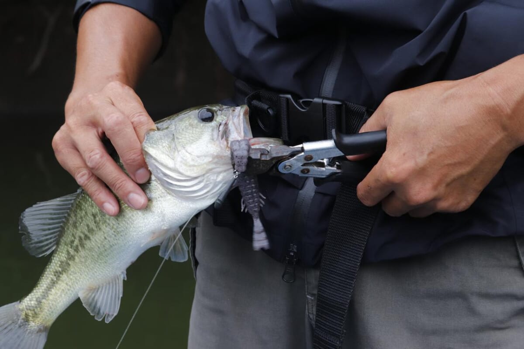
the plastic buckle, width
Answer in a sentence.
A gripper closing on the plastic buckle needs an opening of about 4.5 cm.

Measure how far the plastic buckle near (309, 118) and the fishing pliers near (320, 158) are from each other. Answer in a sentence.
The plastic buckle near (309, 118) and the fishing pliers near (320, 158) sit about 6.3 cm from each other.

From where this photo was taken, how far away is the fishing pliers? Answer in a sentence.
As far as I can tell, the fishing pliers are 85.1 cm from the camera.

